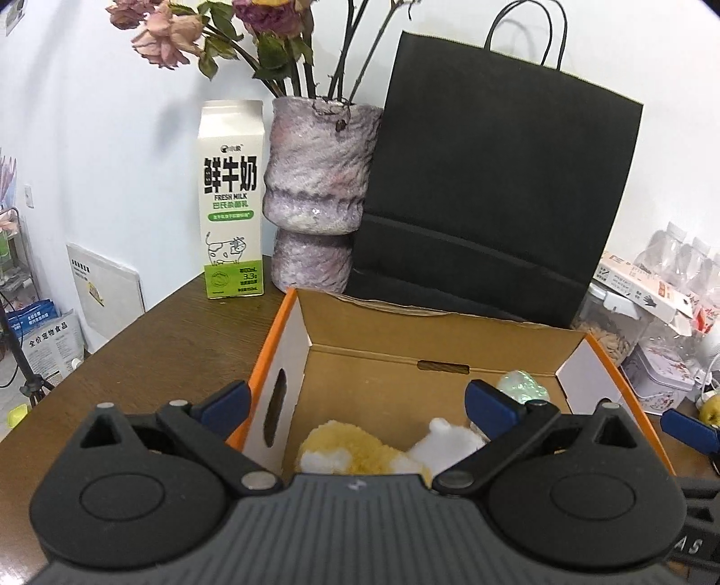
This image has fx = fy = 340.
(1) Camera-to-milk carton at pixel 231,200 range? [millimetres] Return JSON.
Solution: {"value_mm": 335}
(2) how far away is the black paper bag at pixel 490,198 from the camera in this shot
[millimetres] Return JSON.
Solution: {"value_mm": 298}
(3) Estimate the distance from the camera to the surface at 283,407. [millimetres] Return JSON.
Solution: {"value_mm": 242}
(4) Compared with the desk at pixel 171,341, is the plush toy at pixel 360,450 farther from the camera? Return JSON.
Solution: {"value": false}
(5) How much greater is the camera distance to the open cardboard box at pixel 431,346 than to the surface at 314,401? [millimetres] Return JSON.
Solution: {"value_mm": 48}
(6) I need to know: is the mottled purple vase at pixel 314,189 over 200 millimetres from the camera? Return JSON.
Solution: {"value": true}
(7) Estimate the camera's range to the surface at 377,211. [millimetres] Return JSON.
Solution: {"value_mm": 339}
